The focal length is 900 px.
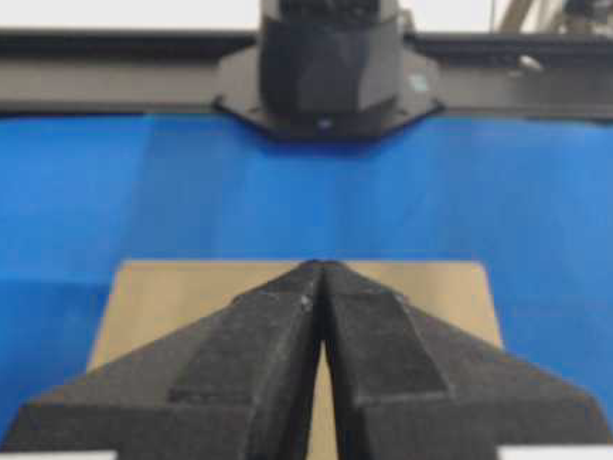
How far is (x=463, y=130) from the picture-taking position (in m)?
0.65

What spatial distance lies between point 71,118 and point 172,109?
7.4 cm

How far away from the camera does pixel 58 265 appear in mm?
501

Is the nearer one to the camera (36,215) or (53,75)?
(36,215)

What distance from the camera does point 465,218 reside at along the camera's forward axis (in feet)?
1.78

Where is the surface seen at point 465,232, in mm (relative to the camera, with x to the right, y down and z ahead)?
(94, 2, 529)

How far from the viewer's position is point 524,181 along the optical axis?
584 millimetres

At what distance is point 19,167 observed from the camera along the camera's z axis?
0.61m

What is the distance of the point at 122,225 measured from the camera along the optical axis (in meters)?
0.54

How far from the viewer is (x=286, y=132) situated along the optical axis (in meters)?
0.63

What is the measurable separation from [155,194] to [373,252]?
151 millimetres

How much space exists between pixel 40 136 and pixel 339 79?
0.22 meters

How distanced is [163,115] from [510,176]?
26.3cm

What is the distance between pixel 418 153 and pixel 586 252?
0.15 m

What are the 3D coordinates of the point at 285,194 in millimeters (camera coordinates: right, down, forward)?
(-13, -22, 572)

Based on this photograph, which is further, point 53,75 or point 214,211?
point 53,75

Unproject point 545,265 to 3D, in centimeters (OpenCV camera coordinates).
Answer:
(13.3, 2.0, 49.7)

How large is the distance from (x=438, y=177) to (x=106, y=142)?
0.769 feet

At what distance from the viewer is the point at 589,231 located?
530 millimetres

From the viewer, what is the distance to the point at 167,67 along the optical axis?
0.78 metres
